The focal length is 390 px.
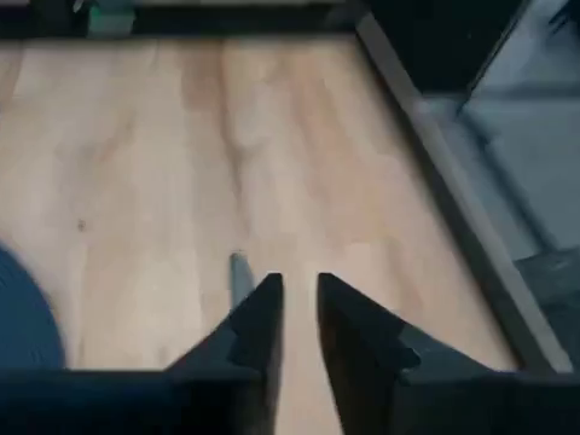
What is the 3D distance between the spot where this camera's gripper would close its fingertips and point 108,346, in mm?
220

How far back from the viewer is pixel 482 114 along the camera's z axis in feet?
6.45

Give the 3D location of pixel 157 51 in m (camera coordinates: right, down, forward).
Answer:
(-0.166, -0.208, 0.475)

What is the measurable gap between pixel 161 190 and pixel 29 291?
13.5cm

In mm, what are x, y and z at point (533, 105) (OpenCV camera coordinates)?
(1225, -565, 2063)

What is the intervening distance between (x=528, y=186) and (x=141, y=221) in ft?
5.84

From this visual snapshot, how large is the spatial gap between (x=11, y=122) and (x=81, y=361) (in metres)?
0.27

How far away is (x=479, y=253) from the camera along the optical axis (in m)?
0.35

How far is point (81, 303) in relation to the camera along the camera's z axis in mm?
282

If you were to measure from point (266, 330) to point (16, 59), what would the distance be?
0.52m

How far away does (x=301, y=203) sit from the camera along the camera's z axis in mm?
369

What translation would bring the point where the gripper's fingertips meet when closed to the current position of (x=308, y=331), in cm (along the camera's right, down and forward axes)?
(1.2, 6.8, 18.9)

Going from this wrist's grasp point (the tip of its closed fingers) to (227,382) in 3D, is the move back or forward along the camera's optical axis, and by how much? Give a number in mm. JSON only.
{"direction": "back", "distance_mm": 76}

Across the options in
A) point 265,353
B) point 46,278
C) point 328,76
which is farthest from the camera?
point 328,76

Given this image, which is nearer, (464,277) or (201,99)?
(464,277)

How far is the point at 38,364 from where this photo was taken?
0.25 m

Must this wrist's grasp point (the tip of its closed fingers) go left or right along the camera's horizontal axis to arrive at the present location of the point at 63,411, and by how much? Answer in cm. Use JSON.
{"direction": "left", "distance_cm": 2.2}

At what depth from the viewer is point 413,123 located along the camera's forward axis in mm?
434

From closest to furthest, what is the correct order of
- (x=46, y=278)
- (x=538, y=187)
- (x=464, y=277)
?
(x=46, y=278) < (x=464, y=277) < (x=538, y=187)

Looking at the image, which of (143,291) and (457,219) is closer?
(143,291)

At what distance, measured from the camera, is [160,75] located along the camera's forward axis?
1.470 ft

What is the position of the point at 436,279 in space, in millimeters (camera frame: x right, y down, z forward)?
(124, 53, 342)

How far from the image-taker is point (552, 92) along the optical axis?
215.8 cm

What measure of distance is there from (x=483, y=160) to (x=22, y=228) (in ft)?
5.98

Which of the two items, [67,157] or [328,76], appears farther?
[328,76]

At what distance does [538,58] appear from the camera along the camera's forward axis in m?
2.21

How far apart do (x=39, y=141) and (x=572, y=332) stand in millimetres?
726
